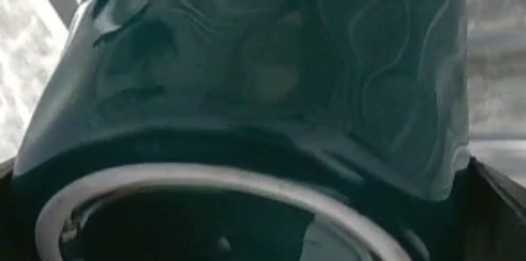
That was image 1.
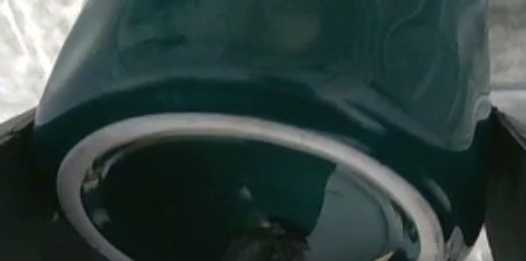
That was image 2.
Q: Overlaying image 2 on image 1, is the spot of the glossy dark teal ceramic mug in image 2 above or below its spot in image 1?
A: Above
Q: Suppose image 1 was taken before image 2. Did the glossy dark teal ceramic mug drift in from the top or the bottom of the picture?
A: The bottom
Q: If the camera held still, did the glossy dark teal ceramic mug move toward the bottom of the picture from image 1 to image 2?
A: No
